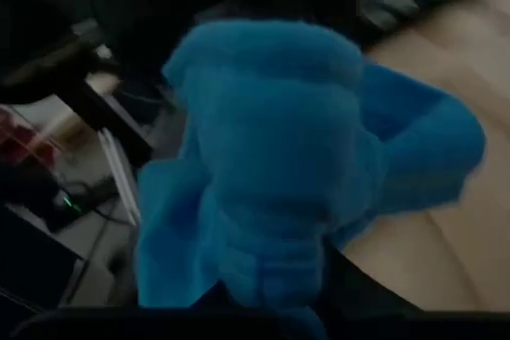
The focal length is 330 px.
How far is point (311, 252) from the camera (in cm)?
6.5
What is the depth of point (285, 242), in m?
0.06
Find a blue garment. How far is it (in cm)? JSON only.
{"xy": [328, 144], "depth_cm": 5.9}
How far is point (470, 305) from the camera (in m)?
0.18
